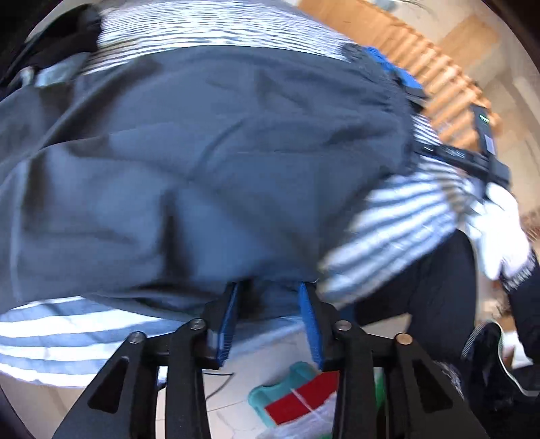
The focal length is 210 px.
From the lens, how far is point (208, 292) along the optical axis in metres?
0.095

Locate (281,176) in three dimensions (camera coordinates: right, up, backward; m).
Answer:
(0.008, 0.028, -0.116)

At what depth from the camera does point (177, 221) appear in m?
0.094

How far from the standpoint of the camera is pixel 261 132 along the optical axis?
12.5 centimetres

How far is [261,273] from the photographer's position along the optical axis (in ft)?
0.330

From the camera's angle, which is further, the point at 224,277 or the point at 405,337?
the point at 224,277

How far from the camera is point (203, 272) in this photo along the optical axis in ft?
0.309

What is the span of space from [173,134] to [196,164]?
30mm

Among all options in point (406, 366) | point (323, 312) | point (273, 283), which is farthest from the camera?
point (273, 283)

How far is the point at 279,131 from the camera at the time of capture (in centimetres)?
12.9

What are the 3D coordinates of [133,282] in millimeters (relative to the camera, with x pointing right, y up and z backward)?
(-63, -27, -81)

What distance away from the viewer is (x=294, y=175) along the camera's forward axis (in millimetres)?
117

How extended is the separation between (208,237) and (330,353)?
0.072m

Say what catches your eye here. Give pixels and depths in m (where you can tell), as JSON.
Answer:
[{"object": "pants", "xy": [202, 152], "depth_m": 0.110}, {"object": "teal box", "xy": [297, 395]}]

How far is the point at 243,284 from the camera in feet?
0.331

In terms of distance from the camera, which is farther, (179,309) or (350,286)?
(350,286)

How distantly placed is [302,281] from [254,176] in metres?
0.063

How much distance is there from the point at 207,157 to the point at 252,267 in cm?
6.6
